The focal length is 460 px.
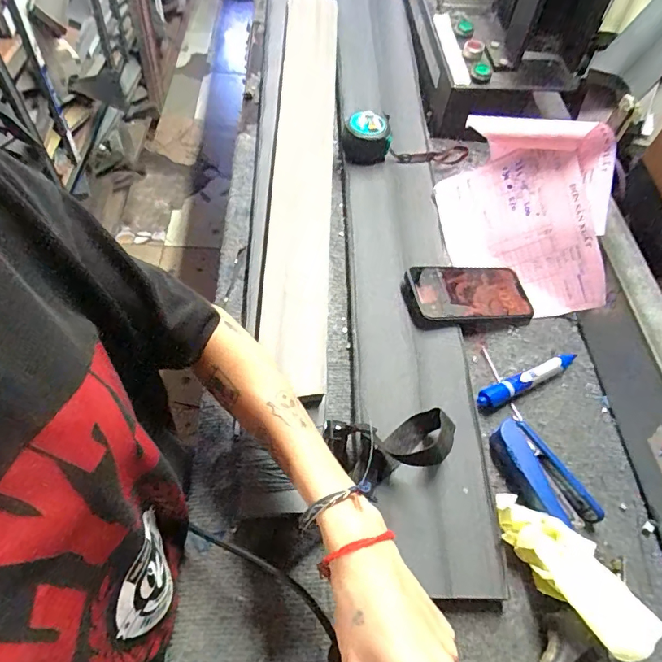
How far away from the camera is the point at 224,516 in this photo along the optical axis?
0.386 meters

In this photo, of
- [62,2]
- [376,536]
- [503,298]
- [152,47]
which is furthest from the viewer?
[152,47]

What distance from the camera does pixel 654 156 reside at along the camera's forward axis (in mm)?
576

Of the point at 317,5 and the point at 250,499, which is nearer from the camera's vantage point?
the point at 250,499

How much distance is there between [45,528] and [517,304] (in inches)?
19.19

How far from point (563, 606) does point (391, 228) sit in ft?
1.375

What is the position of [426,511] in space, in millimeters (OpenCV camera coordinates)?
(81, 154, 389)

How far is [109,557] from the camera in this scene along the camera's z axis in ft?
0.783

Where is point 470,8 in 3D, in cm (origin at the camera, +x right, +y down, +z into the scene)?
(21.5, -49.6, 74.4)

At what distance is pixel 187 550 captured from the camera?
0.371 m

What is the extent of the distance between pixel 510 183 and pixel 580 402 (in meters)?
0.259

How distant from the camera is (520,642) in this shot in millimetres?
356

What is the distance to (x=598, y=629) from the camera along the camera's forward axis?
32.4cm

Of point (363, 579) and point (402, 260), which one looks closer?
point (363, 579)

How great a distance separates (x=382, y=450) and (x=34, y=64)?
1.237 meters

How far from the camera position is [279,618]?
34.9 cm

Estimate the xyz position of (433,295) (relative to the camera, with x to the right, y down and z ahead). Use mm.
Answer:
(110, -37, 504)

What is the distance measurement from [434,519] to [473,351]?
0.194 m

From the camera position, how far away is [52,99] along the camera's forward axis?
115.7 cm

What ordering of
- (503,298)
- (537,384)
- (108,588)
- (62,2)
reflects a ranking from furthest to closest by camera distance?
(62,2), (503,298), (537,384), (108,588)

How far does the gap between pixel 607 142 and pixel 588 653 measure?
470mm

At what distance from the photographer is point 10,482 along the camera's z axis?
192 mm

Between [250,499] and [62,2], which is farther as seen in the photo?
[62,2]
